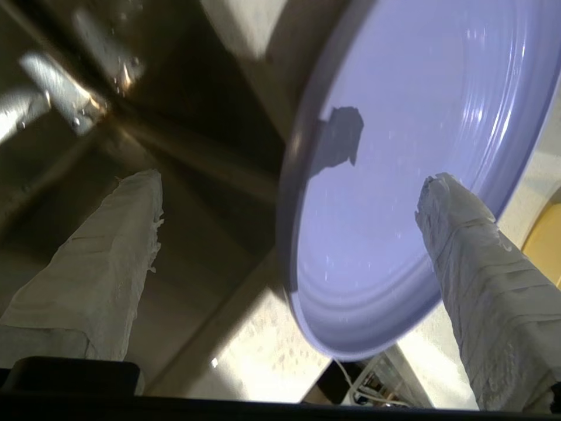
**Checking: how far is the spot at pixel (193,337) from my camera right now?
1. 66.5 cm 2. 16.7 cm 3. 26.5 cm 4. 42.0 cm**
2. 16.7 cm

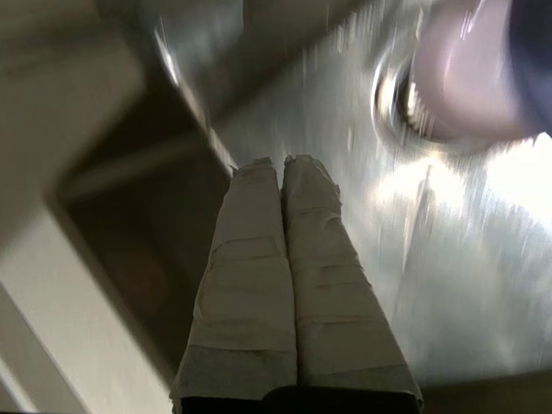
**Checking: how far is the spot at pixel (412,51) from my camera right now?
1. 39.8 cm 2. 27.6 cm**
1. 39.8 cm

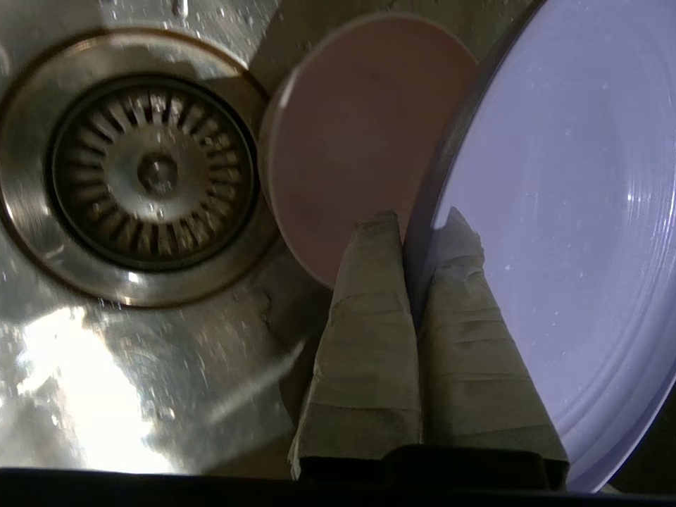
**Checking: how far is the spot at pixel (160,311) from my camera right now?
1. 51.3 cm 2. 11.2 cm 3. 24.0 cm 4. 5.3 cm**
3. 24.0 cm

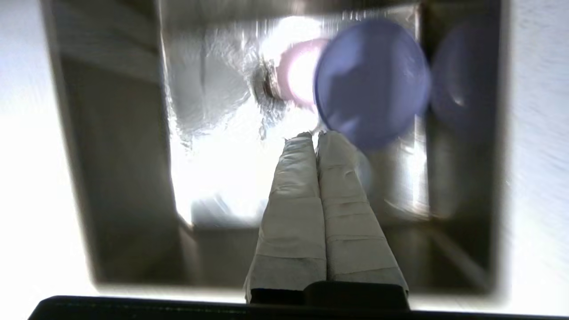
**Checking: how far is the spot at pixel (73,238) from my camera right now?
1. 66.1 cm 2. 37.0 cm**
2. 37.0 cm

